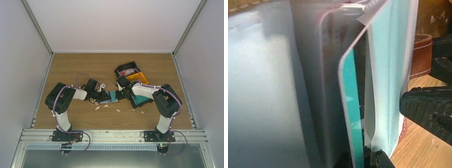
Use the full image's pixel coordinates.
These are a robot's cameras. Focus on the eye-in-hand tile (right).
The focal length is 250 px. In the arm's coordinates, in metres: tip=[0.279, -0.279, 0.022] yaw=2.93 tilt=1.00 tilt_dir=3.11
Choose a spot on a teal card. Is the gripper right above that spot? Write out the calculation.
Teal card: at (351, 106)
Where the gripper would land: (362, 166)
Error right in the image ≈ -0.015 m
Error up in the image ≈ 0.032 m
Image right, in the arm's axes = (cos(yaw), sin(yaw)) = (cos(2.93), sin(2.93)) = (-0.978, 0.210)
Image up, in the arm's axes = (-sin(yaw), cos(yaw)) = (-0.210, -0.978)
Move = error right × image right + error up × image up = -0.015 × (-0.978, 0.210) + 0.032 × (-0.210, -0.978) = (0.008, -0.034) m
Goal = tip + move = (0.279, -0.279) + (0.008, -0.034) = (0.287, -0.313) m
Distance to move = √(0.008² + (-0.034)²) = 0.035 m
Lined up (within 0.02 m)? 0.035 ≥ 0.02, so no
